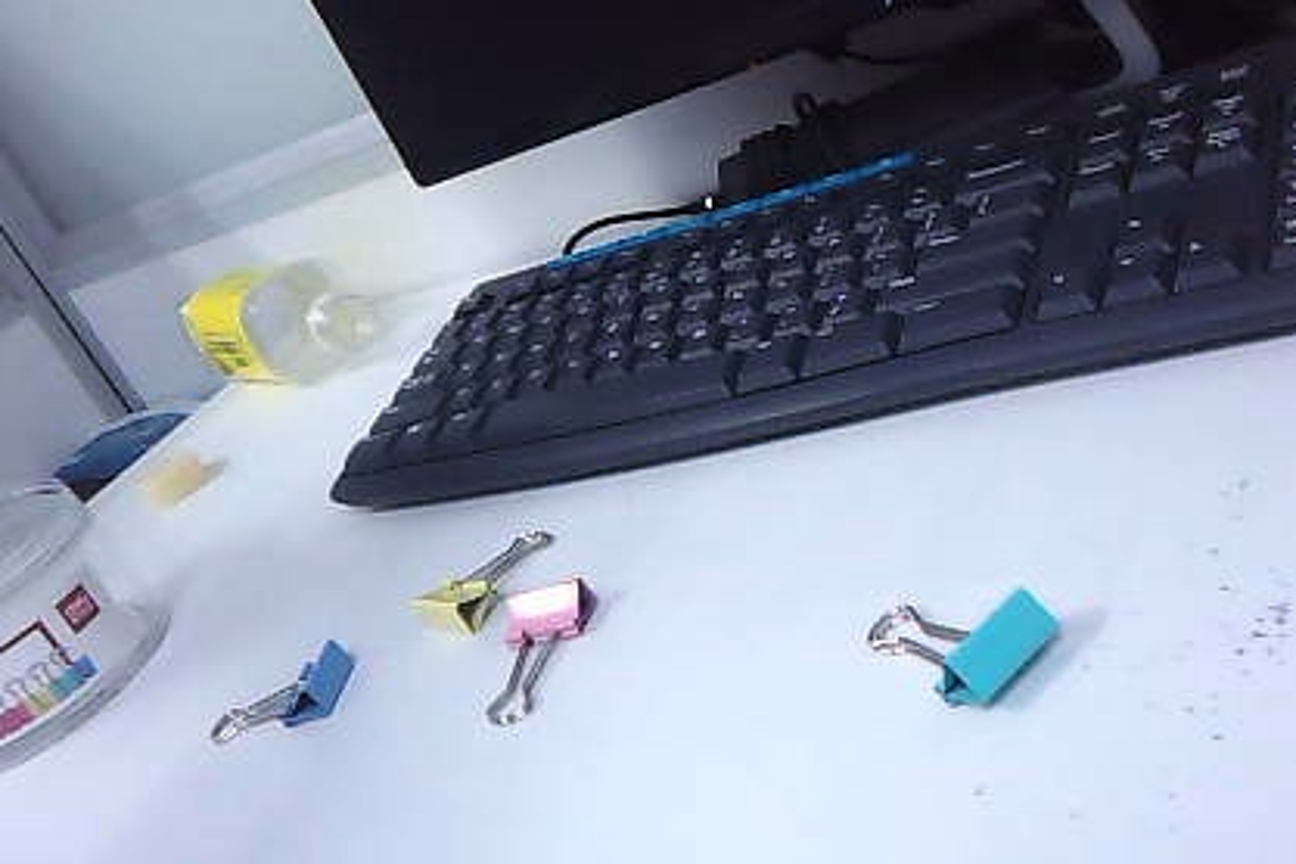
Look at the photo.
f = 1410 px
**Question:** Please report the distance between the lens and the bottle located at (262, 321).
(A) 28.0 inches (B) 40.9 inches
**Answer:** A

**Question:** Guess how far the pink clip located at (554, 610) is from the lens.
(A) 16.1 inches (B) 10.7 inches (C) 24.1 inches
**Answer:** A

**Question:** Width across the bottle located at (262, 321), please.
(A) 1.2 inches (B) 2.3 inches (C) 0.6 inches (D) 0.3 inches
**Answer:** B

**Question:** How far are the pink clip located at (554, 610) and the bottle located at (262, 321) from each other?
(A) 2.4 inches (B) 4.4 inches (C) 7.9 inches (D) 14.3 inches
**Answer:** D

